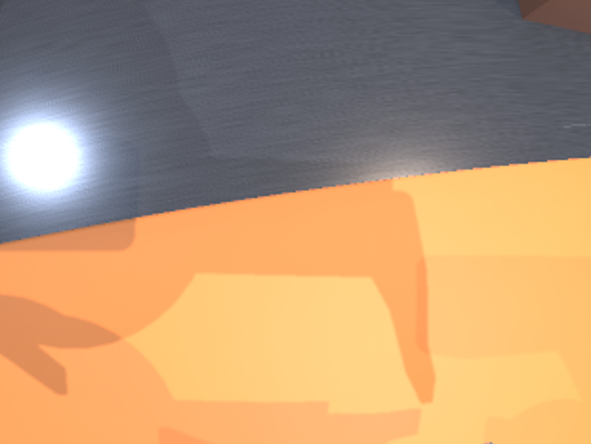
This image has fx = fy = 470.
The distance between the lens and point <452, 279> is 149 mm.
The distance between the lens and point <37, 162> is 132 mm.
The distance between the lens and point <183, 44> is 137 mm.
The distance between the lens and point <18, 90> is 131 mm.
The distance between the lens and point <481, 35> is 146 mm.
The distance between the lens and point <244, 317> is 142 mm.
